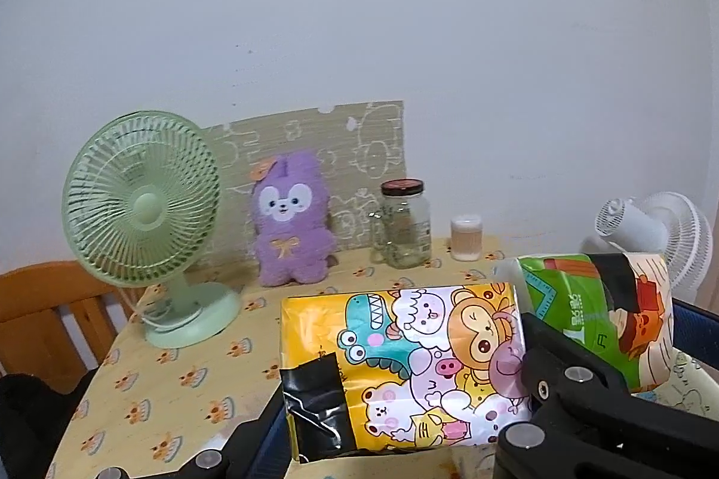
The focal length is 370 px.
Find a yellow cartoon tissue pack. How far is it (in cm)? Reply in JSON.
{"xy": [411, 367], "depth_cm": 10.5}
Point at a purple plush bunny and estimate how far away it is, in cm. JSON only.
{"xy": [289, 200], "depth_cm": 56.6}
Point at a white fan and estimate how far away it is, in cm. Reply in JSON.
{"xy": [664, 222], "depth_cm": 66.9}
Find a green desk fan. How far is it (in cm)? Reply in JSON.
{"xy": [143, 189], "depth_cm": 32.4}
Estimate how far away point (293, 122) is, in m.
0.584
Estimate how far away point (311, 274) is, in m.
0.596
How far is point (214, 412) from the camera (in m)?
0.349
